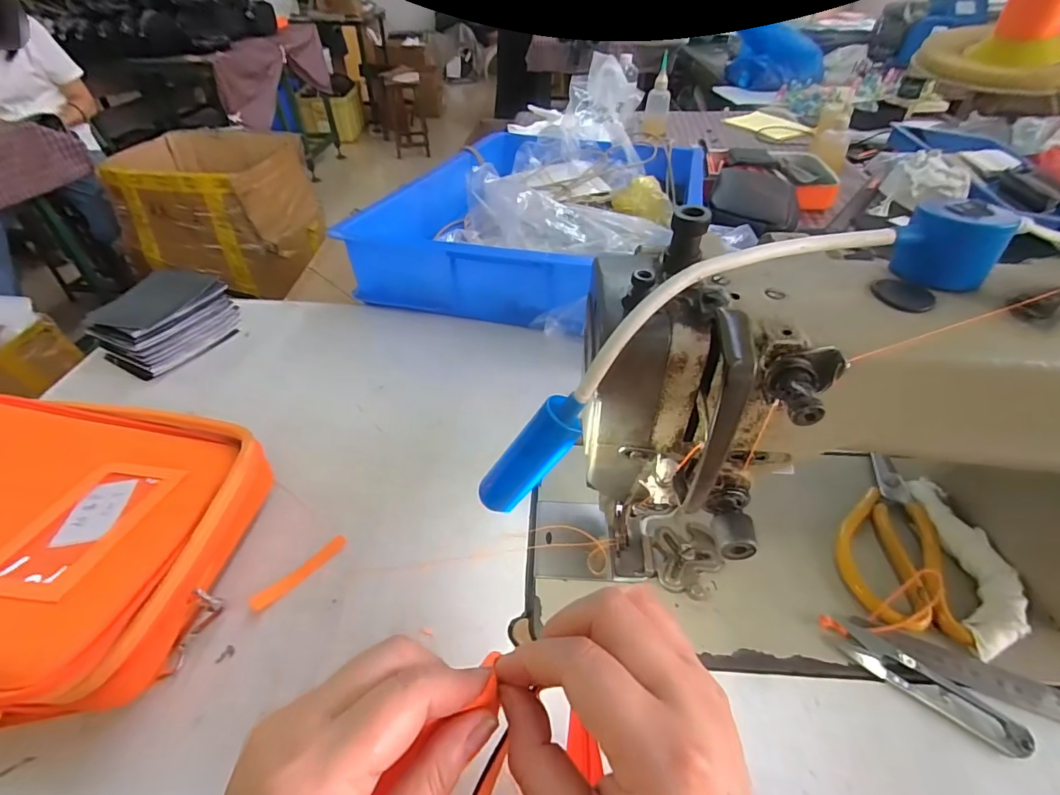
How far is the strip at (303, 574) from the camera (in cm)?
34.7
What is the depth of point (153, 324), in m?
0.51
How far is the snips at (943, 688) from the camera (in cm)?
29.2
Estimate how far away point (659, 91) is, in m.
1.28
